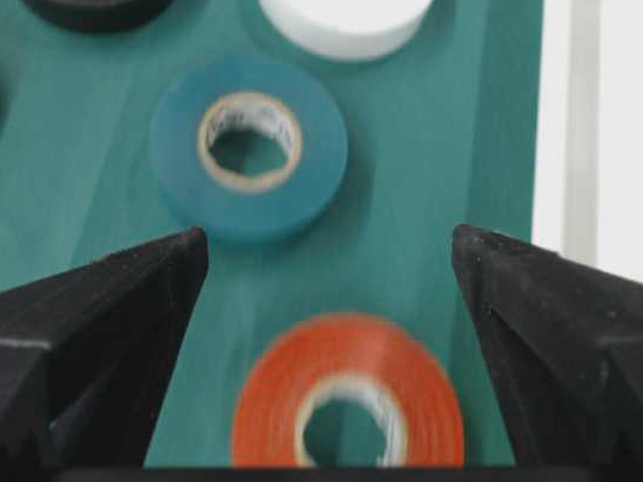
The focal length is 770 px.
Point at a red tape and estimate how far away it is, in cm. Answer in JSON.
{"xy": [269, 408], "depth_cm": 24.3}
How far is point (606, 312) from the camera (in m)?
0.094
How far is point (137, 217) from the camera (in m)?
0.279
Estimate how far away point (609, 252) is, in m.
0.303
